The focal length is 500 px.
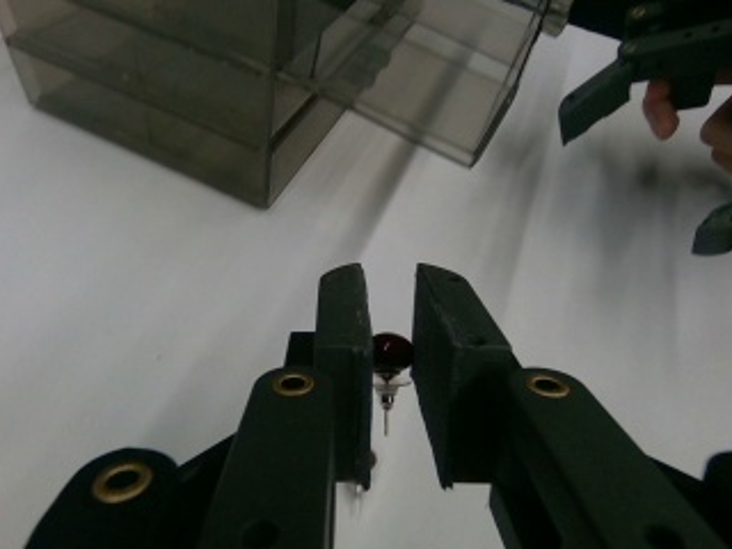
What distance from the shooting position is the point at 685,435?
8.19 inches

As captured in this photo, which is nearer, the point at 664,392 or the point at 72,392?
the point at 72,392

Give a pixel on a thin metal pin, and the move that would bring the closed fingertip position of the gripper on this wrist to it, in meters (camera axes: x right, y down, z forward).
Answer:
(387,355), offset (0.000, 0.009, -0.011)

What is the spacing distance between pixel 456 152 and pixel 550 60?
10.12 inches

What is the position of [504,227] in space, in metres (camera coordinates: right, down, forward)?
(0.071, -0.024, 0.258)

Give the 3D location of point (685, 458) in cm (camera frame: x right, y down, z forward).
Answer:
(12.7, 7.3, 20.2)

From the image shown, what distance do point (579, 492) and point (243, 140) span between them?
0.604 feet

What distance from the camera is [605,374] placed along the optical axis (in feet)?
0.713

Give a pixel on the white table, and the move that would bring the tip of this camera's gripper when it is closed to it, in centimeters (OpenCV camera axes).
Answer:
(67, 284), offset (-12.1, -0.4, 7.4)

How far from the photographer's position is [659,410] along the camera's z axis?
0.698 feet

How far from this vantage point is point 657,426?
0.208 m

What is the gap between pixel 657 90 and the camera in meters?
0.256

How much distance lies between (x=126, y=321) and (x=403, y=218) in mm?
134

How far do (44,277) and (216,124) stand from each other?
0.297 feet

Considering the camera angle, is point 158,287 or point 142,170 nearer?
point 158,287

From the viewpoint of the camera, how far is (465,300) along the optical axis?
87 mm

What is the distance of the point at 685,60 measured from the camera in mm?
233

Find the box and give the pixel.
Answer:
(261, 78)

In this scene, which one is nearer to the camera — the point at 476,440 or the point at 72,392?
the point at 476,440

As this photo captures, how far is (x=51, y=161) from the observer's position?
8.67 inches
